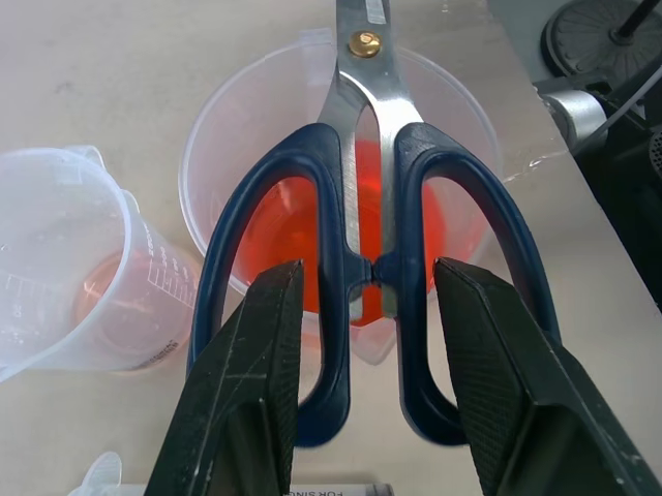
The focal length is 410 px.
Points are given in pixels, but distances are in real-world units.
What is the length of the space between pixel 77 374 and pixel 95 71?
179mm

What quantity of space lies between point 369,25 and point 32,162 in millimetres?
126

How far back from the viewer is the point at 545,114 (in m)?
0.237

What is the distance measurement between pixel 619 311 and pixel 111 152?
27.5 cm

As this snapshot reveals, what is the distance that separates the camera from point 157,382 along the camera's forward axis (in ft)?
0.620

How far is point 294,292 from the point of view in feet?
0.281

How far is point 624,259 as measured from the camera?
0.203m

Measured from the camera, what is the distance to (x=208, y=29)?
25.7 cm

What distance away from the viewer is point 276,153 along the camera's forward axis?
10.0 cm

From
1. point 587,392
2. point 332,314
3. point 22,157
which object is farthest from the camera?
point 22,157

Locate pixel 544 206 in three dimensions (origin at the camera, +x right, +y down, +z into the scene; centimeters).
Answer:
(11.1, -2.2, 21.4)

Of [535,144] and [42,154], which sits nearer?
[42,154]

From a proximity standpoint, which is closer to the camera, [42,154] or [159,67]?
[42,154]

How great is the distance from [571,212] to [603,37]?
991 millimetres

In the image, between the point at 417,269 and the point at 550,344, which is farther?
the point at 417,269

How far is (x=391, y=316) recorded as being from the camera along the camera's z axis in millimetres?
90

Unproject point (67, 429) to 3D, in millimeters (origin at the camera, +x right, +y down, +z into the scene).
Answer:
(-118, 82, 182)

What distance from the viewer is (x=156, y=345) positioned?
0.580ft

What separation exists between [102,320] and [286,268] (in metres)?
0.064

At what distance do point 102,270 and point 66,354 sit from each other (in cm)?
8.5

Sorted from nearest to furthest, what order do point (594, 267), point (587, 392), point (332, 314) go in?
point (587, 392)
point (332, 314)
point (594, 267)

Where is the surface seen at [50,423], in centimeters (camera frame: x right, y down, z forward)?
(-12.7, 8.0, 18.4)

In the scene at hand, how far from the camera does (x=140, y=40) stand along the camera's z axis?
0.840 ft
